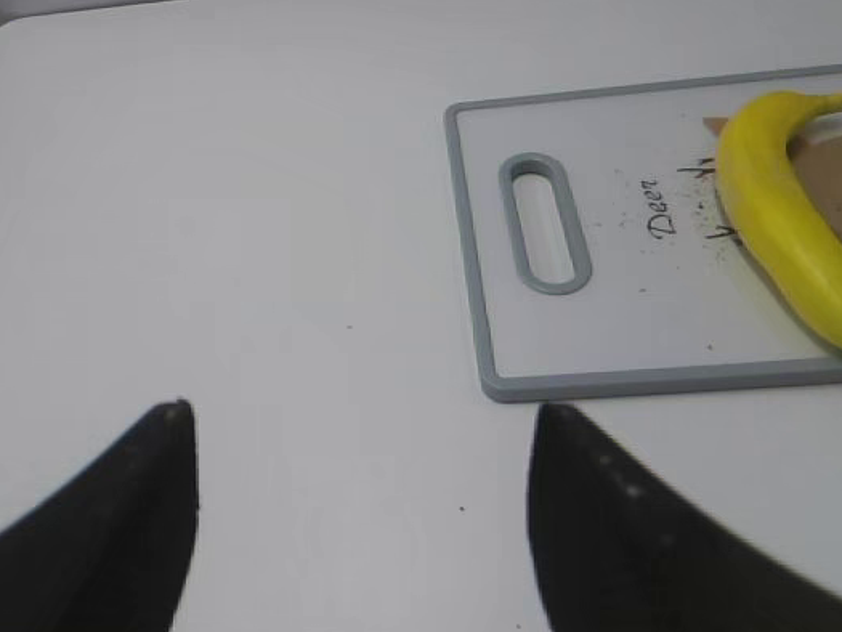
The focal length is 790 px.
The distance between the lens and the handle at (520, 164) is 49.1 centimeters.
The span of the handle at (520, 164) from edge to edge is 4.2 centimeters.
